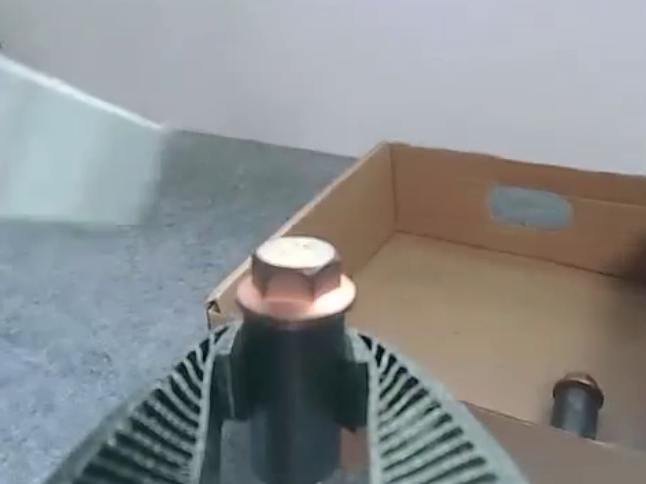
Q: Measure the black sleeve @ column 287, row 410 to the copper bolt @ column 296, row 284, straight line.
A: 24 mm
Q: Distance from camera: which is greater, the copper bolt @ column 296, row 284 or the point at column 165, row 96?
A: the point at column 165, row 96
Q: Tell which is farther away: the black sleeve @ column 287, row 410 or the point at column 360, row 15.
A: the point at column 360, row 15
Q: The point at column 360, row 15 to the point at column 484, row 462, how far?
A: 446 mm
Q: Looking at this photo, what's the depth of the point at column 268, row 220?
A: 463 mm
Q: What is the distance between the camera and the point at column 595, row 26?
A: 399 mm
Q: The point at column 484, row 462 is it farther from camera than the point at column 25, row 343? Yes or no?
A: no
